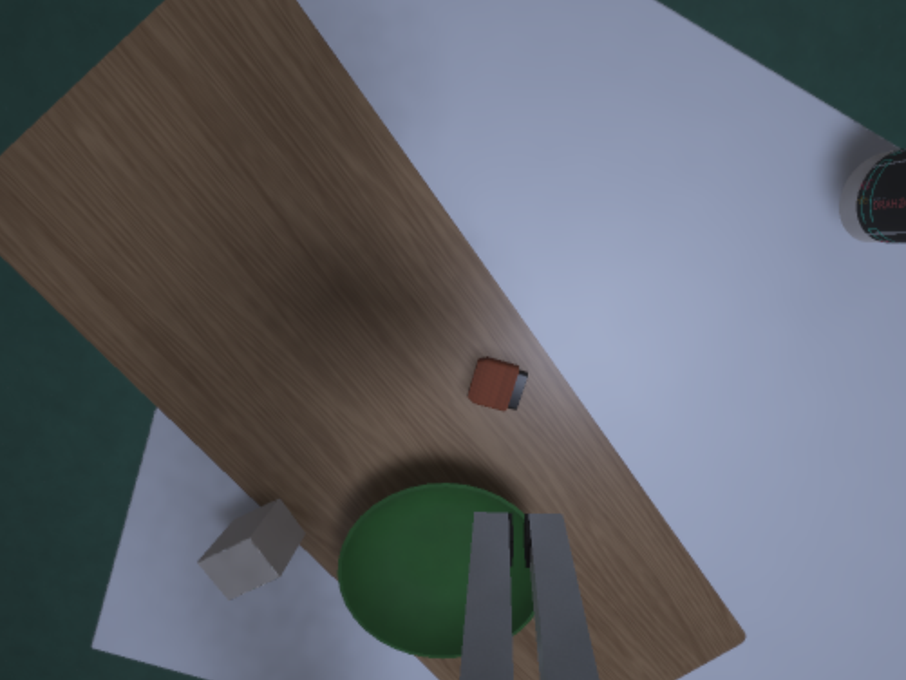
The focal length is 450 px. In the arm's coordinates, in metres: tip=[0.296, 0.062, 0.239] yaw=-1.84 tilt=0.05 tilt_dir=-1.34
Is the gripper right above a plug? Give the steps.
Plug: pixel (498, 384)
Where the gripper would land: (498, 386)
Offset right in the picture ≈ -0.001 m
Offset up in the picture ≈ 0.002 m
Picture right, in the arm's axes = (cos(yaw), sin(yaw)) = (cos(-1.84), sin(-1.84)) = (-0.266, -0.964)
Picture up, in the arm's axes = (-sin(yaw), cos(yaw)) = (0.964, -0.266)
Move = offset right × picture right + offset up × picture up = -0.001 × (-0.266, -0.964) + 0.002 × (0.964, -0.266) = (0.002, 0.000) m
Target = tip + move = (0.296, 0.062) + (0.002, 0.000) = (0.298, 0.062) m
Distance to move = √(0.002² + 0.000²) = 0.002 m
Lined up (within 0.02 m)? 0.002 < 0.02, so yes
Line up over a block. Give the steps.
Block: pixel (252, 550)
Where the gripper would land: (498, 386)
Offset right in the picture ≈ -0.170 m
Offset up in the picture ≈ -0.109 m
Picture right, in the arm's axes = (cos(yaw), sin(yaw)) = (cos(-1.84), sin(-1.84)) = (-0.266, -0.964)
Picture up, in the arm's axes = (-sin(yaw), cos(yaw)) = (0.964, -0.266)
Move = offset right × picture right + offset up × picture up = -0.170 × (-0.266, -0.964) + (-0.109) × (0.964, -0.266) = (-0.060, 0.193) m
Target = tip + move = (0.296, 0.062) + (-0.060, 0.193) = (0.236, 0.255) m
Distance to move = √((-0.060)² + 0.193²) = 0.202 m
Lined up already (within 0.02 m)? 0.202 ≥ 0.02, so no
